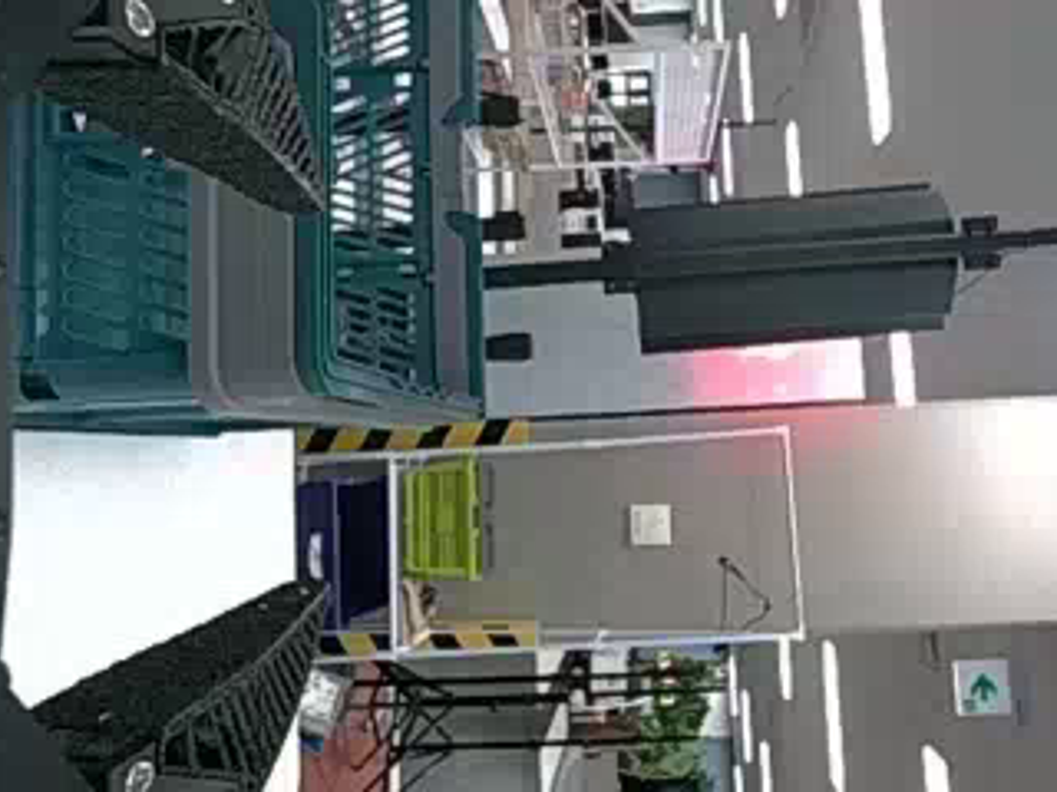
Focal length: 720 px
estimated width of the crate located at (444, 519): 0.21 m.
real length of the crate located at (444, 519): 0.32 m.
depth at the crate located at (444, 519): 1.97 m.
